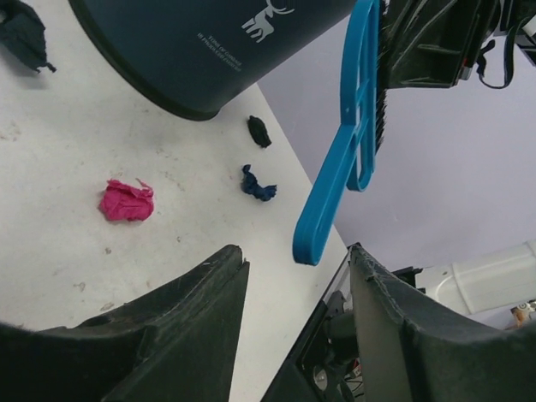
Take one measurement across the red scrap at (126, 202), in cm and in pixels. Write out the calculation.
Physical size ~ 2.9 cm
Edges: (126, 185), (126, 220)
Apparent size = 220 - 185 = 35 px
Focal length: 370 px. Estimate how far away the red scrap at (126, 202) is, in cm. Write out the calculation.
Depth = focal length * physical size / apparent size = 370 * 2.9 / 35 = 30.7 cm
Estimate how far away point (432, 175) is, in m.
0.71
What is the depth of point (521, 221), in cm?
68.4
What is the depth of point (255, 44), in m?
0.39
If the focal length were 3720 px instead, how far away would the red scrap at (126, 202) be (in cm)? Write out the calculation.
Depth = focal length * physical size / apparent size = 3720 * 2.9 / 35 = 308.2 cm
